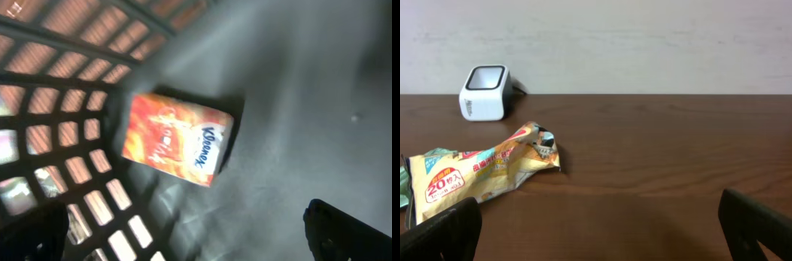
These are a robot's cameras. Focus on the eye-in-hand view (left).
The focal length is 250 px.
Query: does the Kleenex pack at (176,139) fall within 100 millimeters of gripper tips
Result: yes
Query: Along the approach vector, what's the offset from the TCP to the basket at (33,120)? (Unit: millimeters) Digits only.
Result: 70
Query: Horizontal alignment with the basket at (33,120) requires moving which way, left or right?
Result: left
